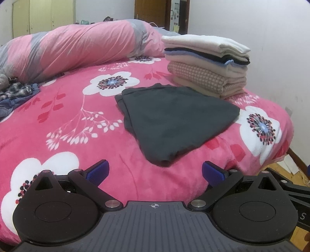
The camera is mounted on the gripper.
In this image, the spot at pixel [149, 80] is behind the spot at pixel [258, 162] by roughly two hundred seventy millimetres.
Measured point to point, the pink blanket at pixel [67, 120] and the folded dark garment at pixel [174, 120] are two hundred ninety-three millimetres apart.
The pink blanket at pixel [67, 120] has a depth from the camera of three hundred fifty-eight millimetres.
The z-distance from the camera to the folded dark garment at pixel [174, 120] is three hundred twenty-five millimetres.
